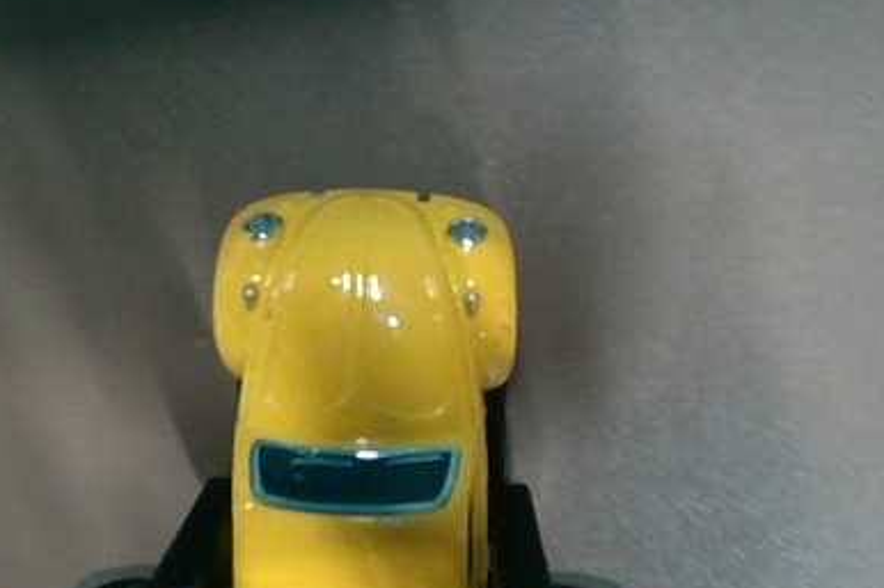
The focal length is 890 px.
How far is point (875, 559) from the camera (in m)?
0.16
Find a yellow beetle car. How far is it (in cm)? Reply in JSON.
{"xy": [365, 300], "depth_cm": 13.0}
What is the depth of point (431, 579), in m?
0.13
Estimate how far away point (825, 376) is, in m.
0.15
